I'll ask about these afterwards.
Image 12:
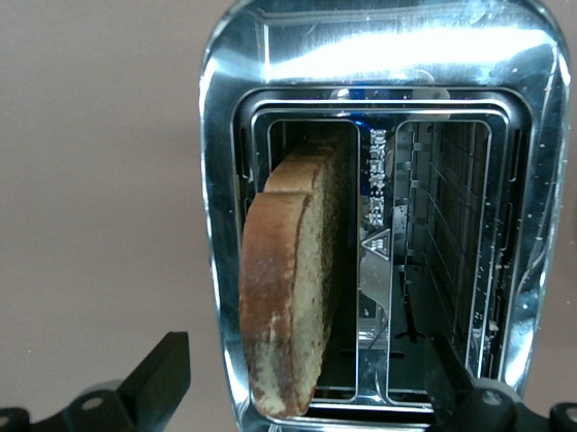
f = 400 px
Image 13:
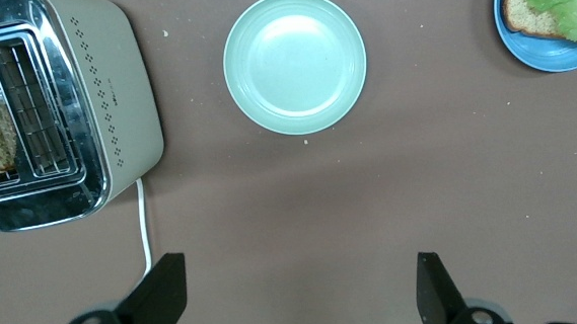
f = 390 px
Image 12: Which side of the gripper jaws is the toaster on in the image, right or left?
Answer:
right
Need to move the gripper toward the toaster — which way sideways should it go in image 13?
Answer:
left
